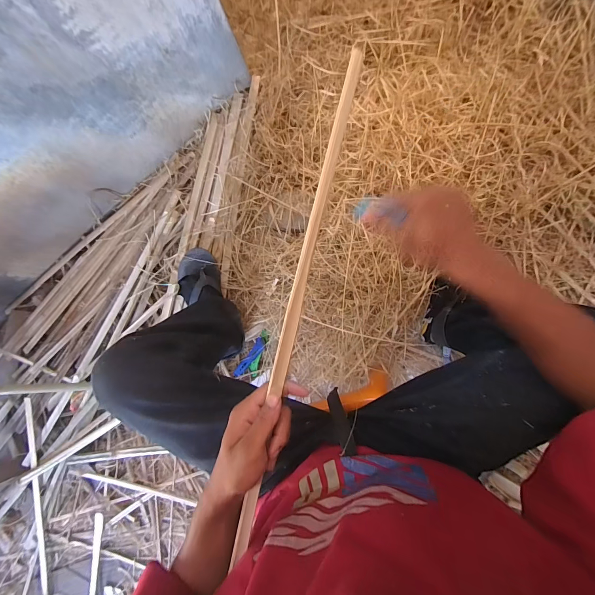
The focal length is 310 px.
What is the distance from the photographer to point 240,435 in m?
0.316

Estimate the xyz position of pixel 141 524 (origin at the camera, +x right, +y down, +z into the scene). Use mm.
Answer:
(-449, 653, 906)

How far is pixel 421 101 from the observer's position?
2.120 feet

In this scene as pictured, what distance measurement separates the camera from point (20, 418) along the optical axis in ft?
2.974

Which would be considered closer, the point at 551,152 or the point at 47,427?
the point at 551,152

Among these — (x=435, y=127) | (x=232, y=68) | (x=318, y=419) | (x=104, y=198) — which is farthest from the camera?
(x=104, y=198)

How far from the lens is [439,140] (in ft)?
2.109

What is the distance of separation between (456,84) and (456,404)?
0.611 m

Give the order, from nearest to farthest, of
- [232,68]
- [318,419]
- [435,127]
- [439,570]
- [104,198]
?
[439,570] < [318,419] < [435,127] < [232,68] < [104,198]

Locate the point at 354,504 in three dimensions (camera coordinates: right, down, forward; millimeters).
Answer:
(59, 214, 325)

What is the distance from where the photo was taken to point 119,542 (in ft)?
2.993

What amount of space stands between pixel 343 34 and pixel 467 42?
0.987 ft

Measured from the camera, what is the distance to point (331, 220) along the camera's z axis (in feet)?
2.487

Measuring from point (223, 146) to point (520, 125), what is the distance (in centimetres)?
72.0

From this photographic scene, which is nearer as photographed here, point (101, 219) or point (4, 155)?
point (4, 155)

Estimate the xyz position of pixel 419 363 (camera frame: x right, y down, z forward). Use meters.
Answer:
(0.321, 0.173, 0.825)

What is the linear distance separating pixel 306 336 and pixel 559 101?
784 millimetres

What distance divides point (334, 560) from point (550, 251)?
85.0cm

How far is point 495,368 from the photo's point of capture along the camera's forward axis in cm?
44.4

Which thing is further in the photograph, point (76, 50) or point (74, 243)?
point (74, 243)

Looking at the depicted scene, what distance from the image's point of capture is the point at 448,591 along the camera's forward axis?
0.208m

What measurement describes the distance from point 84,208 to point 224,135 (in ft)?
1.452

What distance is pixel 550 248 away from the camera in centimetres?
77.0
